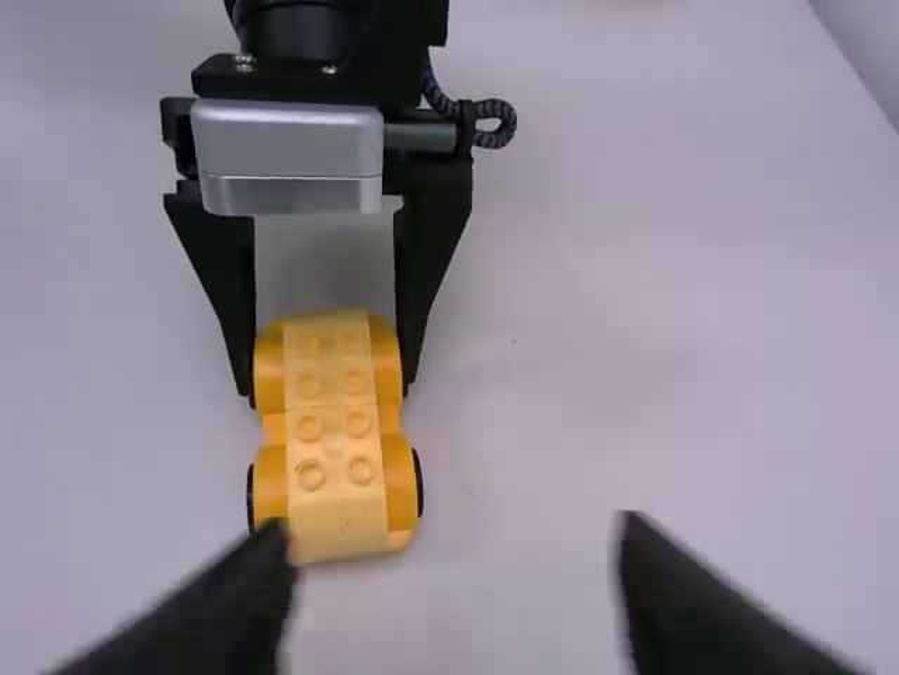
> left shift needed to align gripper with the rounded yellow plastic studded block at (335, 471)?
Yes.
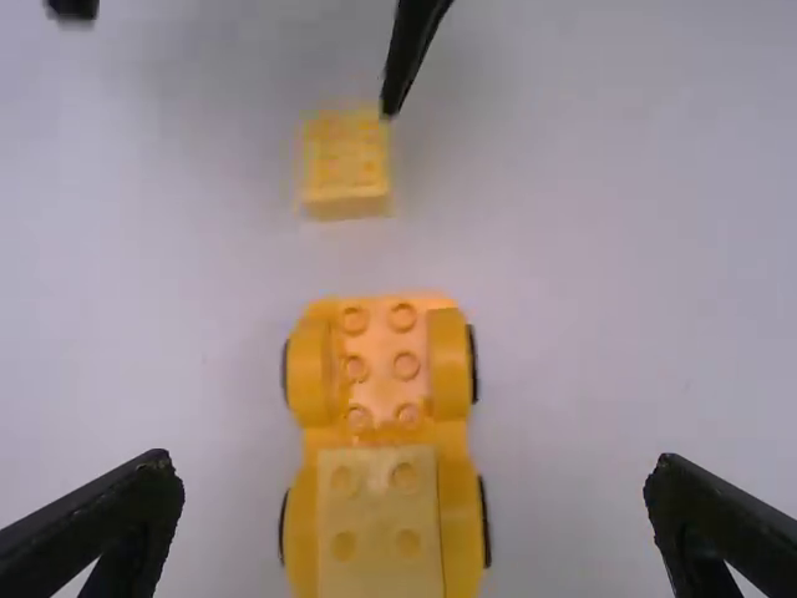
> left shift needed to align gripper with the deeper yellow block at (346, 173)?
Yes.
